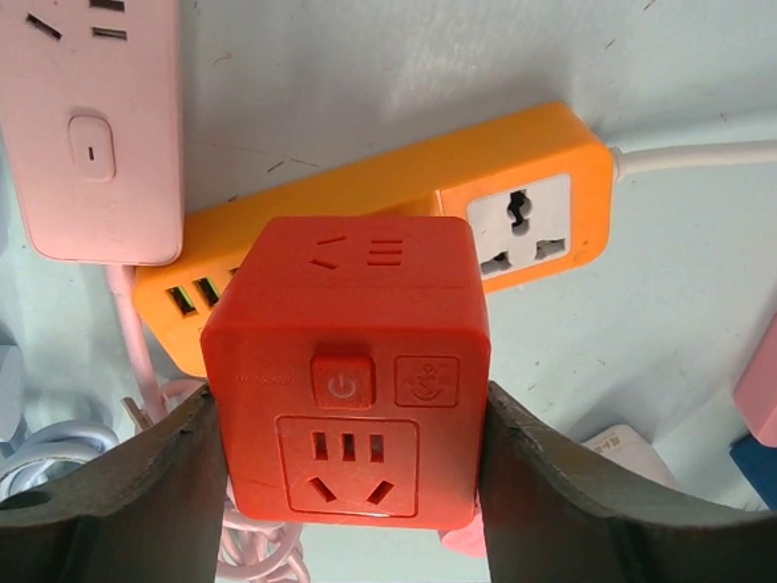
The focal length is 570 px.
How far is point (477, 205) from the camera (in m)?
0.179
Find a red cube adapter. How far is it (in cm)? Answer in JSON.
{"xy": [347, 339], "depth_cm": 11.2}
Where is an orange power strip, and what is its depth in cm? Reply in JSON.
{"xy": [425, 179], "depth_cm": 18.0}
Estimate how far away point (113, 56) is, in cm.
13.7
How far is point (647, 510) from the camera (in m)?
0.066
